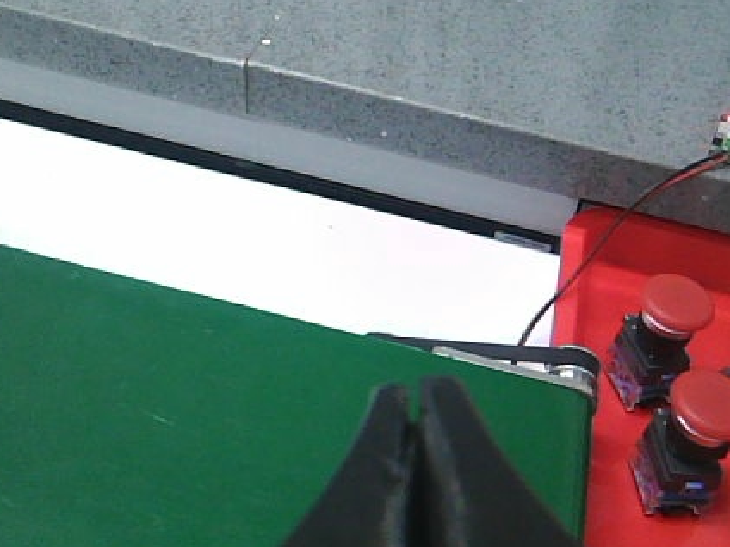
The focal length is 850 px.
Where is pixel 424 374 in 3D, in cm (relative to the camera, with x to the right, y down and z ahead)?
(2.7, 4.6, 39.0)

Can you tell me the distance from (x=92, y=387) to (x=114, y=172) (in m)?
0.24

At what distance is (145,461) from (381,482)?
282mm

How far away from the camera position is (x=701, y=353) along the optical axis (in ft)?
1.65

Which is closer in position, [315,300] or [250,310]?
[250,310]

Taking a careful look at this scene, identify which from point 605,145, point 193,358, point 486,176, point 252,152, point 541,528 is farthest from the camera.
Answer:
point 252,152

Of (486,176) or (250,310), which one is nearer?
(250,310)

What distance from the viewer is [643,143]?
492mm

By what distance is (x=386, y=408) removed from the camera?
4.09 inches

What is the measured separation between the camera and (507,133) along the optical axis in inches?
19.44

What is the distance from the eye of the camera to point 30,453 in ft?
1.14

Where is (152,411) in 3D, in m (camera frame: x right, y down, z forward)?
(-0.088, 0.057, 0.365)

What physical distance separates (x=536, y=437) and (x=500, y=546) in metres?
0.31

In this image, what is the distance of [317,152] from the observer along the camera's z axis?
55.8 cm

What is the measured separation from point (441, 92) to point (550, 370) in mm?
193

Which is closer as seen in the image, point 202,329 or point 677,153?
point 202,329

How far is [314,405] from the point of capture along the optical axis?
0.37 m

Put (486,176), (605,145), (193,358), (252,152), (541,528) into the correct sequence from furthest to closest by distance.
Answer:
(252,152)
(486,176)
(605,145)
(193,358)
(541,528)

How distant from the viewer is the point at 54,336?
38.7cm

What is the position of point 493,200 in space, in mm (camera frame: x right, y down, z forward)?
(84, -48, 549)

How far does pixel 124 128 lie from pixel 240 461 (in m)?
0.32

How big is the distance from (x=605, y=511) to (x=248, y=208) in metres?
0.29

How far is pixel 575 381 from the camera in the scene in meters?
0.39
